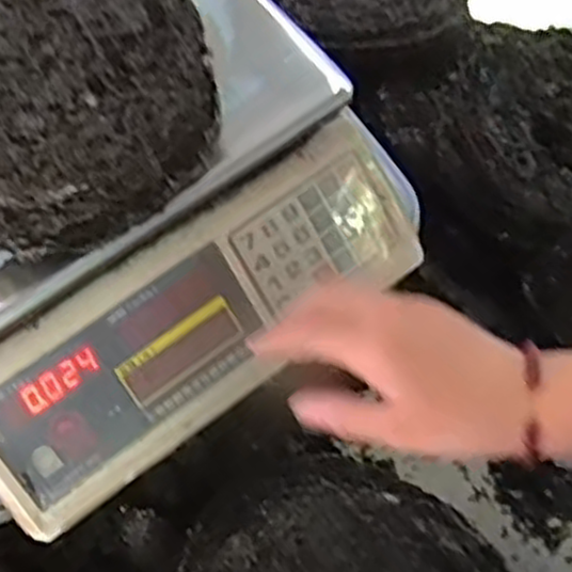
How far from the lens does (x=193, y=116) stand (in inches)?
18.71

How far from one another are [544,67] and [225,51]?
33.8cm

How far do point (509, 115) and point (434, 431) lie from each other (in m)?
0.41

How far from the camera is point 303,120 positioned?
0.51 m

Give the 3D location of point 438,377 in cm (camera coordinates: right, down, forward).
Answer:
(6.9, 4.2, 37.5)

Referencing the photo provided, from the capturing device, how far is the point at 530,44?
73.0cm

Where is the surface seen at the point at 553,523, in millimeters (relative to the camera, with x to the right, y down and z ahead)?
(222, 199, 694)

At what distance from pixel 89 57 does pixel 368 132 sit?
0.867 ft

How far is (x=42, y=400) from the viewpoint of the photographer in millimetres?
480

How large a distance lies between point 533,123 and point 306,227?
0.911 ft

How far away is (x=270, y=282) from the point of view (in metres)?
0.53

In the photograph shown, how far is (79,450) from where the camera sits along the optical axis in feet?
1.61

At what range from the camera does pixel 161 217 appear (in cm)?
46.9

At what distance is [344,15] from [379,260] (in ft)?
1.05

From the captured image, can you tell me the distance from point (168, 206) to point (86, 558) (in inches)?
12.84

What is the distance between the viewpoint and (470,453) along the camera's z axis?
0.37 metres

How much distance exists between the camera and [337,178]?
0.54m

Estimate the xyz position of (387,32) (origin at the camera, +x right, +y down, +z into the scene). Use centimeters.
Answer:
(9.3, -23.5, 74.7)
